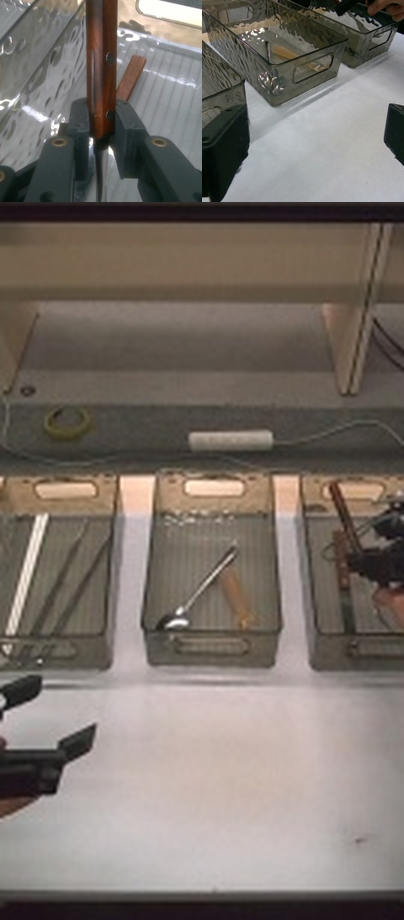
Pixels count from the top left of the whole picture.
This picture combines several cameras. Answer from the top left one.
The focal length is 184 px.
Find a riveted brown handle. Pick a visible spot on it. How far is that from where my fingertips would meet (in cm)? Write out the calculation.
Where the fingertips would meet: at (97, 111), depth ≈ 11.2 cm
Riveted brown handle: at (100, 55), depth ≈ 8.3 cm
Forward = object depth - fingertip depth = 8.3 - 11.2 = -2.9 cm
Right of the fingertips ≈ -0.1 cm
Down from the fingertips ≈ -2.7 cm
Straight-line distance = √(forward² + right² + down²) = √((-2.9)² + (-0.1)² + (-2.7)²) = 4.0 cm
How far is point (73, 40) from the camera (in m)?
0.233
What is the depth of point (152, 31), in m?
0.219
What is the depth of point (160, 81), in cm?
20.1
